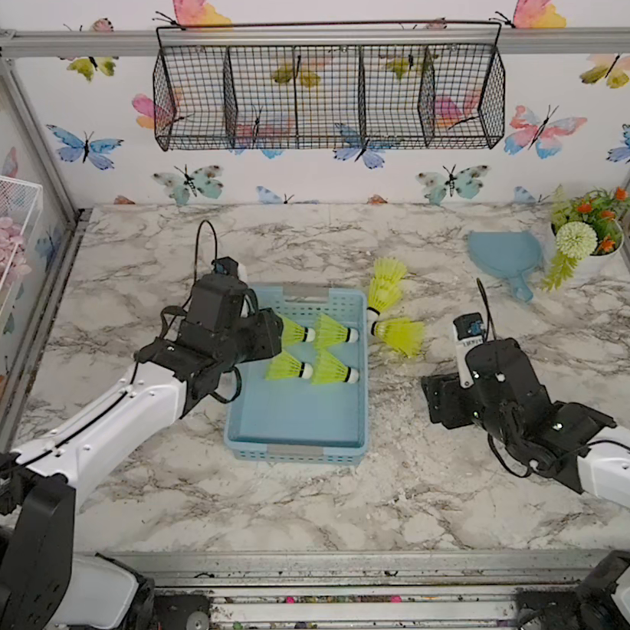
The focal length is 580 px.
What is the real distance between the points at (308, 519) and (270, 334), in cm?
29.0
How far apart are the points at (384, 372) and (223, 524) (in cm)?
35.6
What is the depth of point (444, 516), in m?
0.85
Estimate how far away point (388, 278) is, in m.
1.08
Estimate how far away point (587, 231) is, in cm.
98.6
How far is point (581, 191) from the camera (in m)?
1.04
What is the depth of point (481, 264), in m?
1.13
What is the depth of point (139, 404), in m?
0.55
